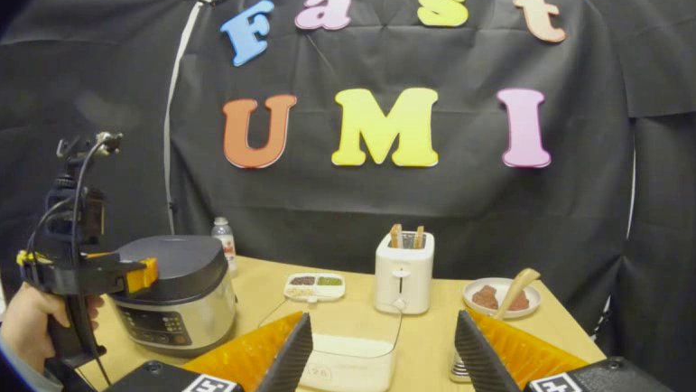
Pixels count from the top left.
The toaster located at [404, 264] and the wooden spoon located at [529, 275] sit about 10.5 inches from each other.
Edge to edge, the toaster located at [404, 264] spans 4.8 inches.
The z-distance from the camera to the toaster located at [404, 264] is 23.6 inches.
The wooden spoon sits 16.4 inches from the camera.
